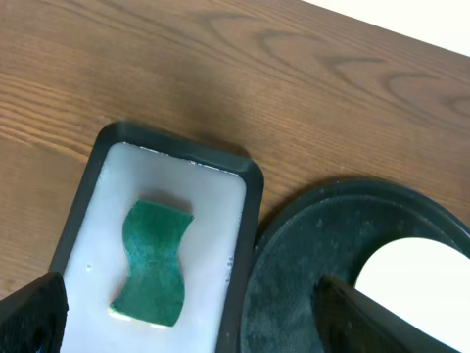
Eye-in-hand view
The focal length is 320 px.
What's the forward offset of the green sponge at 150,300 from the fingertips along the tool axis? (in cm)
Around 15 cm to go.

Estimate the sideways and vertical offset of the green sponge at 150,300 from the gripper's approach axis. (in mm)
Move the gripper 38 mm left and 169 mm down.

